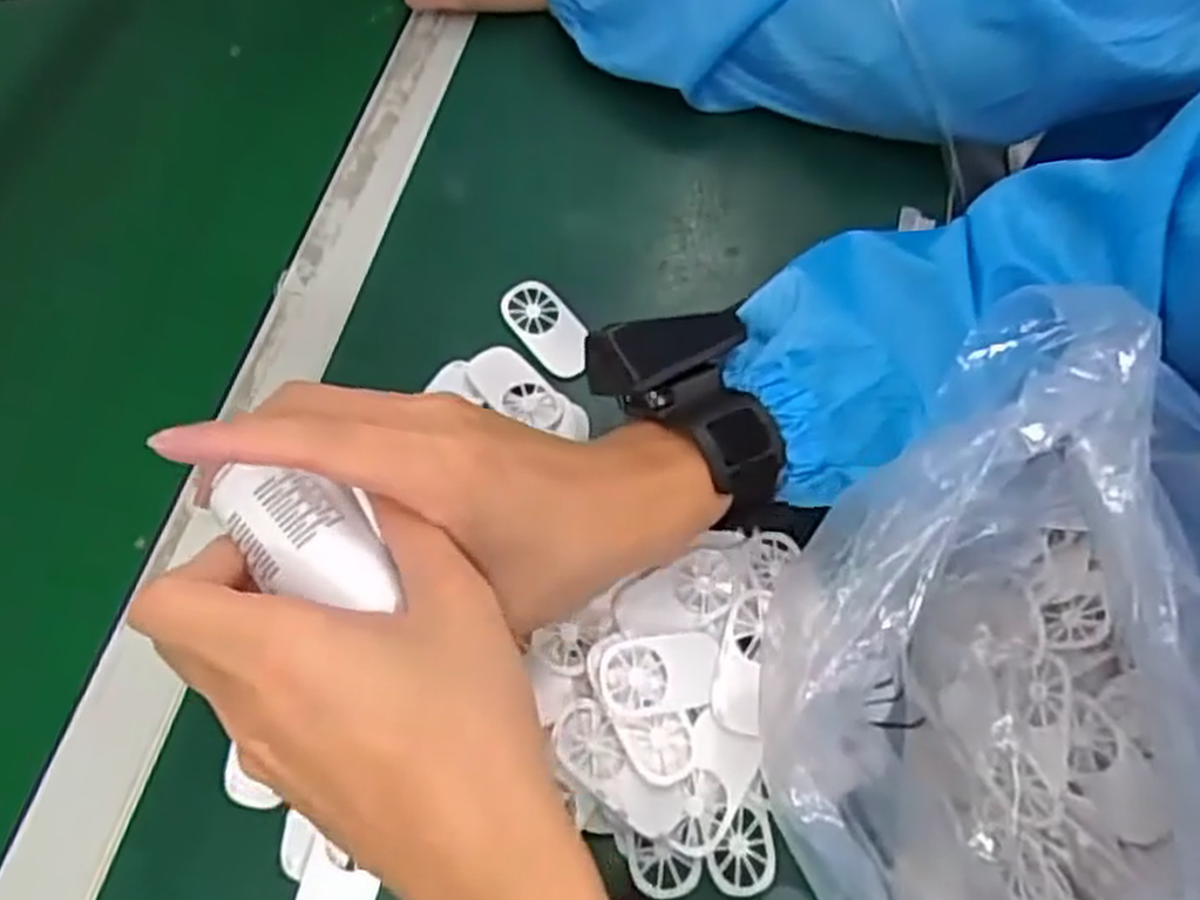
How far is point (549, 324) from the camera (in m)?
0.46
